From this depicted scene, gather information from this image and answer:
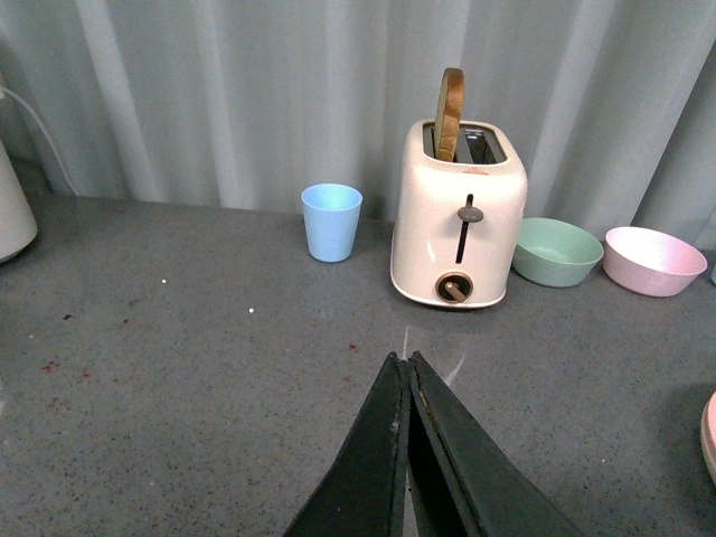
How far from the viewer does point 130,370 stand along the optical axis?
0.422m

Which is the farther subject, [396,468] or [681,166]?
[681,166]

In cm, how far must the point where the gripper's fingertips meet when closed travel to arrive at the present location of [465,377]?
35.5

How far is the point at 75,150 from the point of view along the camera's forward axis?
707 millimetres

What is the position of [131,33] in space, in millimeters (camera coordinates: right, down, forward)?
(-298, -319, 583)

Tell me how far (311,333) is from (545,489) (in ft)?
0.848

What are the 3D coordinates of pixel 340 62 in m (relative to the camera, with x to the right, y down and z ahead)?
(-0.022, -0.272, 0.567)

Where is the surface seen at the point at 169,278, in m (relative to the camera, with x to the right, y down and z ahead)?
(-0.234, 0.003, 0.555)

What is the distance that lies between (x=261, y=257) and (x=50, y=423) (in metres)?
0.307

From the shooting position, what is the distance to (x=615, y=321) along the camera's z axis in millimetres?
522

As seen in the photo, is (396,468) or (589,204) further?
(589,204)

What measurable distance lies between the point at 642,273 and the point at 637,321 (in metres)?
0.073

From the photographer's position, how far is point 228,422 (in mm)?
377

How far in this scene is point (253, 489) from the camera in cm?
32.8

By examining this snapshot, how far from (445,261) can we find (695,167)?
424 mm

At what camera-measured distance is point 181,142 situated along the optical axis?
69.9 centimetres

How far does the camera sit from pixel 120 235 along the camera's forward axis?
64.5 centimetres

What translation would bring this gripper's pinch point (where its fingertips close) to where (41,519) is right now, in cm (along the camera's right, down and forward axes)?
(-22.5, 14.6, 20.2)

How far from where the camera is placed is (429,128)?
568mm

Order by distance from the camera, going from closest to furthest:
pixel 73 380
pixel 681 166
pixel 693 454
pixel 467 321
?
pixel 693 454 → pixel 73 380 → pixel 467 321 → pixel 681 166

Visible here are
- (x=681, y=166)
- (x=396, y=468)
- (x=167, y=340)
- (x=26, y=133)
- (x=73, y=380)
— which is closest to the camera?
(x=396, y=468)

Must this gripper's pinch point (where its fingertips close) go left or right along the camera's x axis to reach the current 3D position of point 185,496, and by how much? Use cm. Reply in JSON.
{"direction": "left", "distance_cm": 13.4}

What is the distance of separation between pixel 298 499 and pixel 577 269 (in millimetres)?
427

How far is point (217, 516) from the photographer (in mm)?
310

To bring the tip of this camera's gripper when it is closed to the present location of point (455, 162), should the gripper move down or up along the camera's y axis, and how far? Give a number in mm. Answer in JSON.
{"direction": "up", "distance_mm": 144}

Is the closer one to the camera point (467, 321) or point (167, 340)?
point (167, 340)

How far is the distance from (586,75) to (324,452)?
1.820 ft
